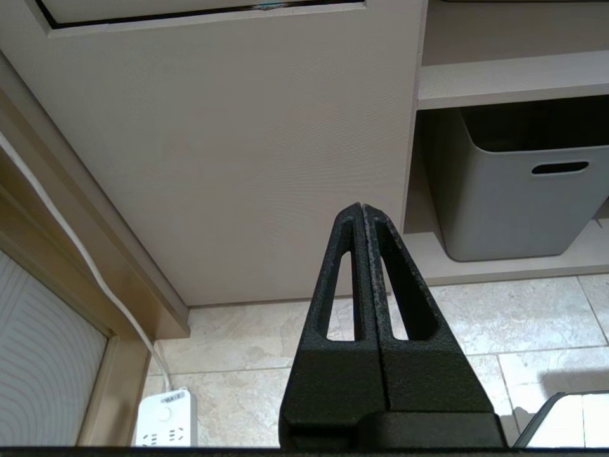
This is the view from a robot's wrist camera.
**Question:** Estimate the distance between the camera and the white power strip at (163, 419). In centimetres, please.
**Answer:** Around 69.4 cm.

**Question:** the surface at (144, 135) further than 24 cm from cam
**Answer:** Yes.

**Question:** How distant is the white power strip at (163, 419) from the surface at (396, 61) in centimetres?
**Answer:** Close to 64.8 cm.

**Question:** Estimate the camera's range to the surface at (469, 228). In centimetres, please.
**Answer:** Around 70.8 cm.

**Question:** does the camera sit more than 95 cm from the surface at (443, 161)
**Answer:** No.

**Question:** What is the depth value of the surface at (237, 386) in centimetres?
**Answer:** The camera is 75.3 cm from the surface at (237, 386).

